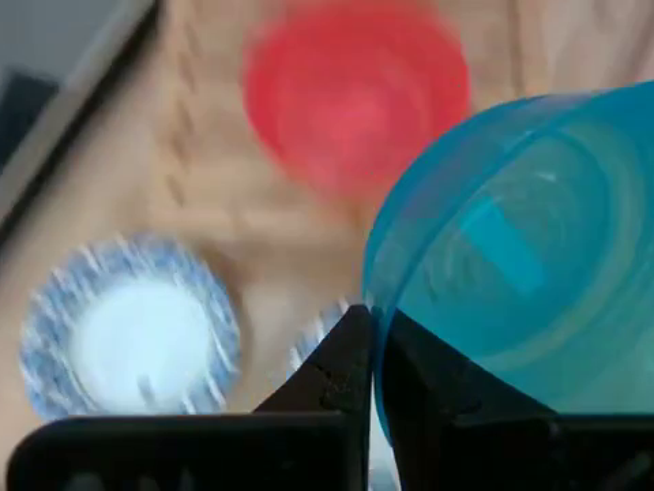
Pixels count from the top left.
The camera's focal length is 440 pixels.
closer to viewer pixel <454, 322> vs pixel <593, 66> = pixel <454, 322>
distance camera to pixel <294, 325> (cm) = 42
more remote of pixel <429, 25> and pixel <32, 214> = pixel <32, 214>
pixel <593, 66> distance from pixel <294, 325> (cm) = 43
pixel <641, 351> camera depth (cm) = 15
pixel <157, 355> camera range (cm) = 41
